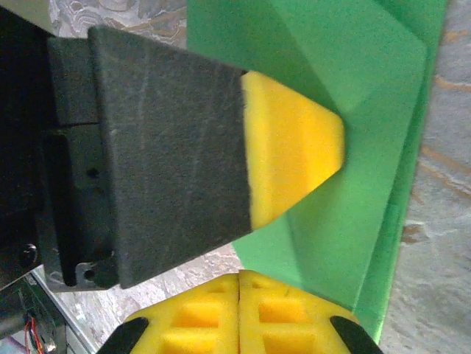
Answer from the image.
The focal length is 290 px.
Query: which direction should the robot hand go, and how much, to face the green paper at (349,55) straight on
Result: 3.3 cm to the right, 6.8 cm up
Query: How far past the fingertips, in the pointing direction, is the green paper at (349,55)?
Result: 2.4 cm
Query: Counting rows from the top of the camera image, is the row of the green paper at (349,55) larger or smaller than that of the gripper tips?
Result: smaller
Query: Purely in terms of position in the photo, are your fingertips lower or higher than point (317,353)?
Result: higher
